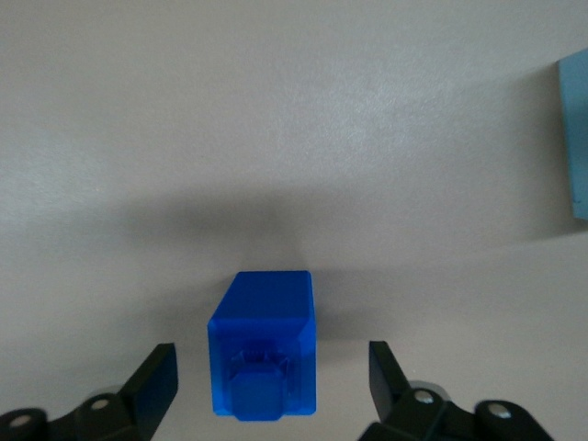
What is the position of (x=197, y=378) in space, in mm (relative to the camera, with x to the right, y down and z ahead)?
(-64, 100, 223)

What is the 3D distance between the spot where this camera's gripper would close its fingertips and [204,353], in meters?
0.087

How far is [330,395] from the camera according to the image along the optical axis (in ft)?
0.736

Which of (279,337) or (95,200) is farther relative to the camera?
(95,200)

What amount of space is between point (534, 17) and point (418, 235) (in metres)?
0.134

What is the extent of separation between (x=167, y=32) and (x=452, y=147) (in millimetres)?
172

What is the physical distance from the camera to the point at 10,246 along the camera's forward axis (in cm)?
21.1

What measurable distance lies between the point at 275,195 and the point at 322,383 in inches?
4.83

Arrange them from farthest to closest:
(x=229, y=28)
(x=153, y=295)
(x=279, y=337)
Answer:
1. (x=153, y=295)
2. (x=229, y=28)
3. (x=279, y=337)

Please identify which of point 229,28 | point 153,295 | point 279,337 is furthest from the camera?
point 153,295

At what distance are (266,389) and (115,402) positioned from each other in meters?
0.054

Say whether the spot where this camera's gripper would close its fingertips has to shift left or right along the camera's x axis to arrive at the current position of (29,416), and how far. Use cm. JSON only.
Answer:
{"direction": "left", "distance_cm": 6.4}

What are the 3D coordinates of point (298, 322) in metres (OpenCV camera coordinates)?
(0.000, 0.042, 0.146)

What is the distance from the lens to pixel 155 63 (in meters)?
0.196

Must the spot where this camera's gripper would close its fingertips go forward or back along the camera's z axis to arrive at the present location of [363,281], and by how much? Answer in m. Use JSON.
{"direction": "forward", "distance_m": 0.059}

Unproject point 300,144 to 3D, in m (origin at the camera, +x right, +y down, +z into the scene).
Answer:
(0.002, -0.044, 0.202)

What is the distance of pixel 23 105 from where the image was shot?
19.9 centimetres

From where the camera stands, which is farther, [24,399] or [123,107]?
[24,399]

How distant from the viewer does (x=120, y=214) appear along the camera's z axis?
208 millimetres

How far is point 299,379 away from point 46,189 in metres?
0.181

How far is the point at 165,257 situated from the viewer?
0.212m

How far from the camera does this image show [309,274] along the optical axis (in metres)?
0.209

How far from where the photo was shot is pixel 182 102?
199 millimetres

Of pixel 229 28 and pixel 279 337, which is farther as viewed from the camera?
pixel 229 28

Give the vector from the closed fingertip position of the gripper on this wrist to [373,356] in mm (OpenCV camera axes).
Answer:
(37, -4, -27)

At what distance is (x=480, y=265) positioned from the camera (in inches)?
8.33

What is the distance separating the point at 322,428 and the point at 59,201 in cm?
21.5
